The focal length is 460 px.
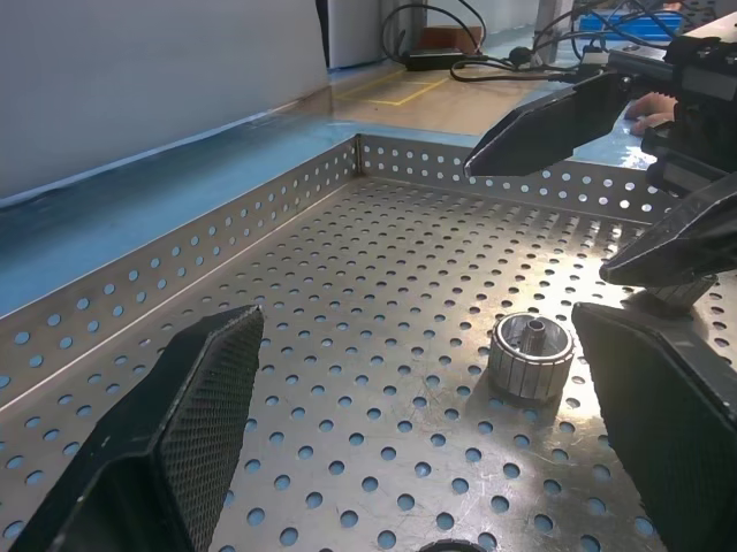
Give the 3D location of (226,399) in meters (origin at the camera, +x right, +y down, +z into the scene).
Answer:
(-0.025, 0.021, 0.079)

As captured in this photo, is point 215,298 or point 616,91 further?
point 215,298

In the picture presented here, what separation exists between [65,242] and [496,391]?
332mm

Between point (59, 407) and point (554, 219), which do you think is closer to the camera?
point (59, 407)

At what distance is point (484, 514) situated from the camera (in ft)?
0.52

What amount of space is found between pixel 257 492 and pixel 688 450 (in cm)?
14.7

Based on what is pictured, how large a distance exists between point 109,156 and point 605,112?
473 mm

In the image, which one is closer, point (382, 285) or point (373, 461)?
point (373, 461)

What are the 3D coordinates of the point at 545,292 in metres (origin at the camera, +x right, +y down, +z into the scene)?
(0.105, 0.007, 0.266)

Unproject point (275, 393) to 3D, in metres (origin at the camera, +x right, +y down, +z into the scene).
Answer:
(-0.043, 0.053, 0.210)

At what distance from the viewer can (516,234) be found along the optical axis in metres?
0.33

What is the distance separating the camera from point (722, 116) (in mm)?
159

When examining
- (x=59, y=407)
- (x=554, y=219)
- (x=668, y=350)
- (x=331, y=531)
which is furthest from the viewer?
(x=554, y=219)

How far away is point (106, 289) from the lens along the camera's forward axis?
243mm

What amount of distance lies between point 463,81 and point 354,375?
72.9 centimetres

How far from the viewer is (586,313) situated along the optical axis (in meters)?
0.10

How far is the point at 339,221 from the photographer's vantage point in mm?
356

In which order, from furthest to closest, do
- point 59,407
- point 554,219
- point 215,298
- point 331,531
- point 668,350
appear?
point 554,219 → point 215,298 → point 59,407 → point 331,531 → point 668,350

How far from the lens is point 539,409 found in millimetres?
193

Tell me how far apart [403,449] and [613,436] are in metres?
0.11

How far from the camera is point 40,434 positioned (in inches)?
7.71

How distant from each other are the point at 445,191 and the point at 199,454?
0.35 metres

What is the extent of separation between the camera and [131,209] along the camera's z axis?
387 mm
